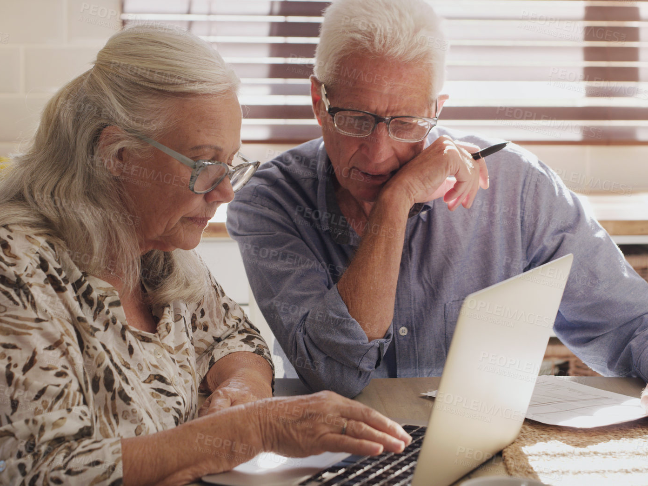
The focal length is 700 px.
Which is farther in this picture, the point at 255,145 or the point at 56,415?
the point at 255,145

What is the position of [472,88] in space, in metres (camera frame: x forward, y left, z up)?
(2.81, -0.60, 0.62)

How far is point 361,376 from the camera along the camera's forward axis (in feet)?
3.84

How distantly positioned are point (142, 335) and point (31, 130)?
368 millimetres

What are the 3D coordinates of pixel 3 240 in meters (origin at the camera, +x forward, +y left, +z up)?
(0.88, 0.40, 0.00)

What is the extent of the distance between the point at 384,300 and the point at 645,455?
482 millimetres

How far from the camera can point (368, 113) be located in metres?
1.28

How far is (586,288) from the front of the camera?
1389 millimetres

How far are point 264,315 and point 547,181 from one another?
0.67 meters

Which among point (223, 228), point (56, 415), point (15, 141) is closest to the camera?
point (56, 415)

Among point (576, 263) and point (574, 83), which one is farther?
point (574, 83)

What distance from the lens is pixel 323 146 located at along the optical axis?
1.53 meters

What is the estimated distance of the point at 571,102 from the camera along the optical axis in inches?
110

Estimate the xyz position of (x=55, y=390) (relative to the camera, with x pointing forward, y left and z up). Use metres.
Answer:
(0.80, 0.30, -0.17)

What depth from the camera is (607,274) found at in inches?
54.4

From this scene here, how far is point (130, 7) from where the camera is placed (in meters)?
2.68

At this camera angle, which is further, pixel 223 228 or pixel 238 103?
pixel 223 228

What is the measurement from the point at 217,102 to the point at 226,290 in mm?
1231

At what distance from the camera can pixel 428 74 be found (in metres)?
1.32

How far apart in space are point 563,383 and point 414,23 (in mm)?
699

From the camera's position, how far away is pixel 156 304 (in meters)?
1.12

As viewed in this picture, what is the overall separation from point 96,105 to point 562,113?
222 cm

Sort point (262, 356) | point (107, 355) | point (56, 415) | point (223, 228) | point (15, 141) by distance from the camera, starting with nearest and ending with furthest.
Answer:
point (56, 415), point (107, 355), point (262, 356), point (223, 228), point (15, 141)
